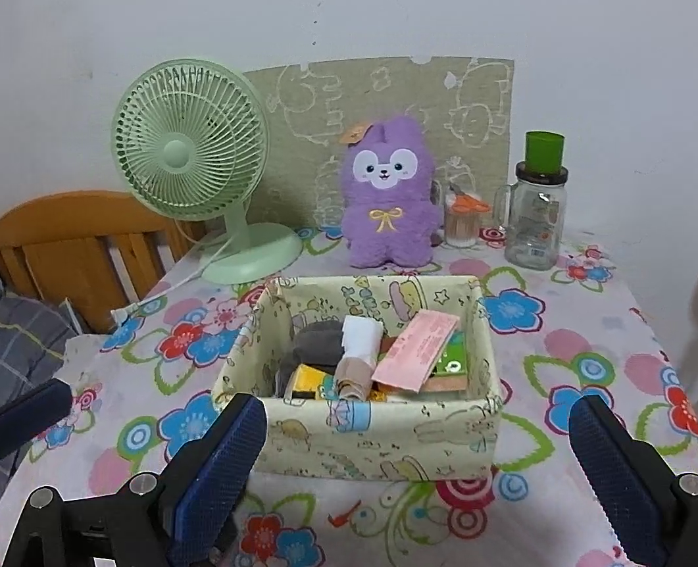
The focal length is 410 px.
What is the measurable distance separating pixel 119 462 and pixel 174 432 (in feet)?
0.232

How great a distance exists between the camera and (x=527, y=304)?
460 mm

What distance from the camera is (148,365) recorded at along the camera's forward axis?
0.448 meters

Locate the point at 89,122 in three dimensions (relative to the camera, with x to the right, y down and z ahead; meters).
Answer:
(-0.569, -0.333, 0.684)

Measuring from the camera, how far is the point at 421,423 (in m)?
0.238

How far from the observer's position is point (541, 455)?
28.7 centimetres

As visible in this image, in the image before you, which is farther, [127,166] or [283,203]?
[283,203]

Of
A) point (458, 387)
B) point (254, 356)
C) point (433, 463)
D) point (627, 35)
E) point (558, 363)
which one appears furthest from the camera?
point (627, 35)

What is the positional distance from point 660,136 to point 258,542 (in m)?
0.767

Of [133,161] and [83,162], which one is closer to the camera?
[133,161]

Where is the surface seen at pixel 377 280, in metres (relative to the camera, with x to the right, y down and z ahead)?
(0.026, -0.003, 0.367)

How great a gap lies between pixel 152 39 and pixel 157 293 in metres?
0.455

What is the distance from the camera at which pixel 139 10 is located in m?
0.548

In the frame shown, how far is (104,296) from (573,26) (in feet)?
3.711

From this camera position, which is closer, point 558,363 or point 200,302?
point 558,363

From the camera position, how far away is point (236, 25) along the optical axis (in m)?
0.550

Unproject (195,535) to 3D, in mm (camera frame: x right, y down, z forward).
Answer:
(-36, 54, 72)

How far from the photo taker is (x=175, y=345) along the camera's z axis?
478mm

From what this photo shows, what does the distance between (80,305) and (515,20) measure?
45.98 inches

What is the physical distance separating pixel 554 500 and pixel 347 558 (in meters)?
0.162

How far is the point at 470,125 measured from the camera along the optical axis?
57.2cm

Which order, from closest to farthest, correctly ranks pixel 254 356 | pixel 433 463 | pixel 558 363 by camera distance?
pixel 433 463
pixel 254 356
pixel 558 363

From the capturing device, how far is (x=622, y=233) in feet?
1.957
